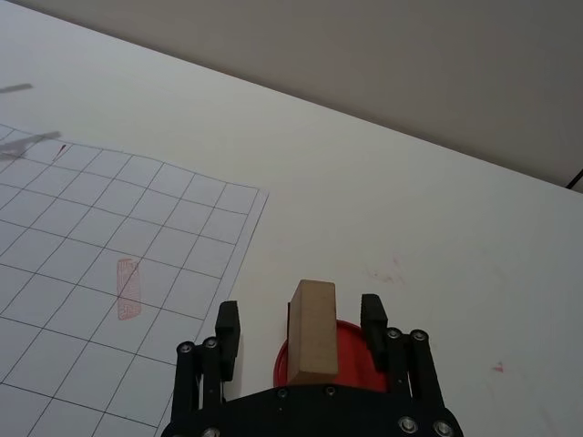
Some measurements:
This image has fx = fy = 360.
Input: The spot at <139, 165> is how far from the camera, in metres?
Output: The spot at <139, 165> sits about 0.277 metres away.
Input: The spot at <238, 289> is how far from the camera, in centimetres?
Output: Approximately 23.0 centimetres.
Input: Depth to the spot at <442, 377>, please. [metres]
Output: Depth: 0.217 metres.
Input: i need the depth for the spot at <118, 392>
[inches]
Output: That's 7.3 inches.
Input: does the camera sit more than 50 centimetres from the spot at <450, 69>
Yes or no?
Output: No
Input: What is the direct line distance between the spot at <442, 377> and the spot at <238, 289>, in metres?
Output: Somewhere around 0.137 metres.
